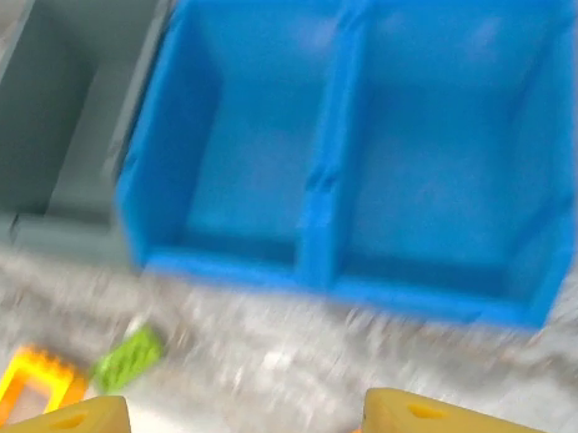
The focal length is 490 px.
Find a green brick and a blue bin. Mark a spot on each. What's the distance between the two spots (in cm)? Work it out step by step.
Green brick: at (140, 351), depth ≈ 42.8 cm
Blue bin: at (347, 142), depth ≈ 35.2 cm
Offset across the image ≈ 23.7 cm
Depth offset = 42.8 − 35.2 = 7.6 cm
Distance = √(offset across the image² + depth offset²) = √(23.7² + 7.6²) = 24.9 cm
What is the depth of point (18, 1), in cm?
64.9
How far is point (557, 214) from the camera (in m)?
0.283
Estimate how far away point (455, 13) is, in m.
0.366
